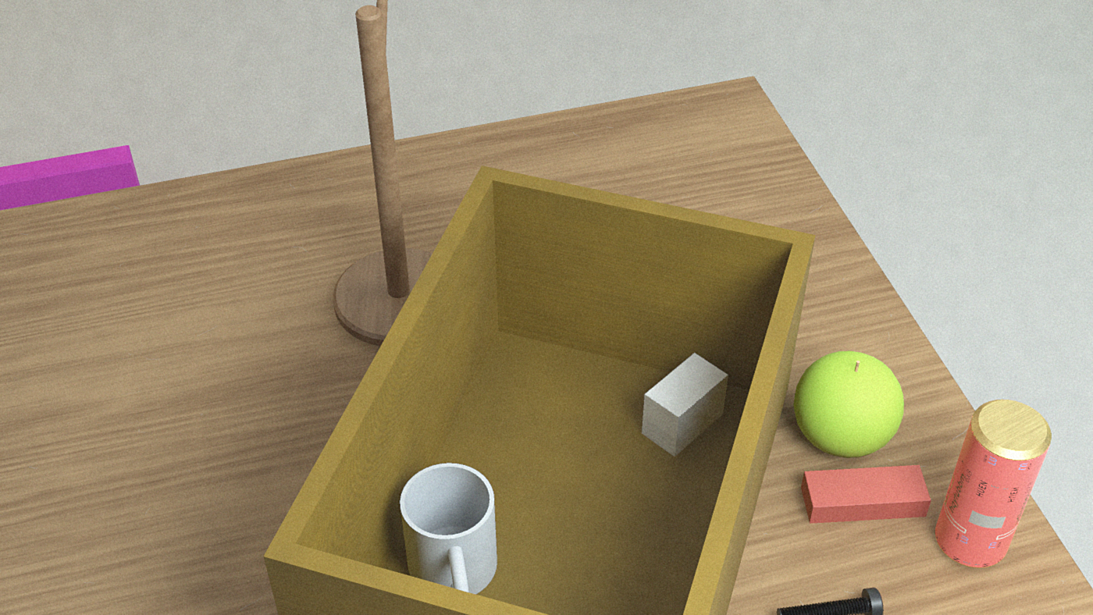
* **nearest to cam (the point at <176, 65>|the can seen at <991, 482>):** can seen at <991, 482>
* **camera range to the block seen at <684, 404> (cm):** 107
* **farther one between the point at <271, 83> and the mug seen at <449, 513>:** point at <271, 83>
* **measured distance the mug seen at <449, 513> to the block seen at <684, 404> (cm):** 20
